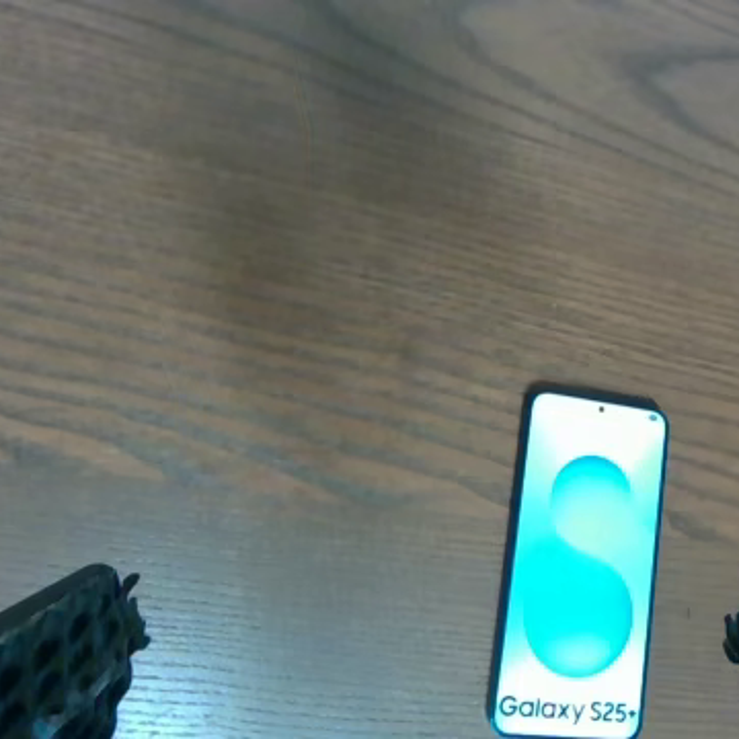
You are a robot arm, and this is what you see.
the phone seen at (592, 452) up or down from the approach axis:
Down.
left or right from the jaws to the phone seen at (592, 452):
Right.
